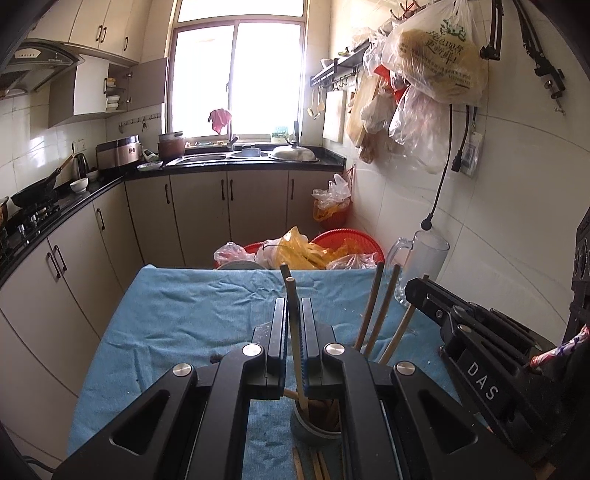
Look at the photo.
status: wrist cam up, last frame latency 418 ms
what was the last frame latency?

The last frame latency was 418 ms.

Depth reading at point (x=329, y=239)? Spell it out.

Ninety-six centimetres.

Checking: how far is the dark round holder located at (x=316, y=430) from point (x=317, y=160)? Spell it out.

One hundred forty-three centimetres.

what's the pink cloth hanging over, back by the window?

the sink faucet

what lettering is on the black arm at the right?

It has the letters ATLAS on it in a light colour.

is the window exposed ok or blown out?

It's blown out to white, with no outside detail visible.

